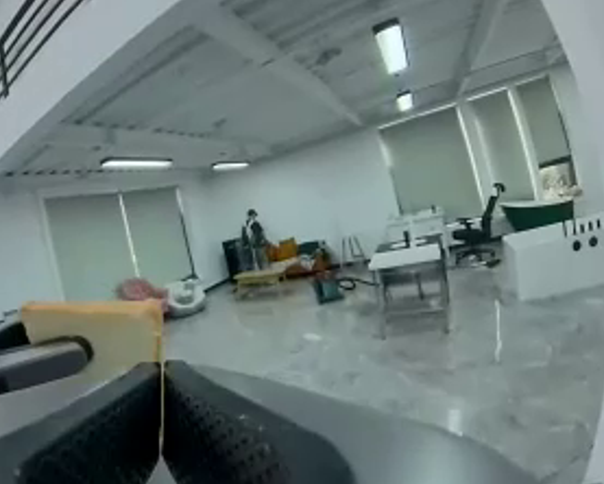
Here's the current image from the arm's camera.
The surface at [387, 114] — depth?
It's 6322 mm away.
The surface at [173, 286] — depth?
It's 5692 mm away.
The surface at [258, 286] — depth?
It's 6608 mm away.
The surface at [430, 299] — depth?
It's 4195 mm away.
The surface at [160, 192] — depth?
It's 6197 mm away.
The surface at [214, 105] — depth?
It's 3345 mm away.
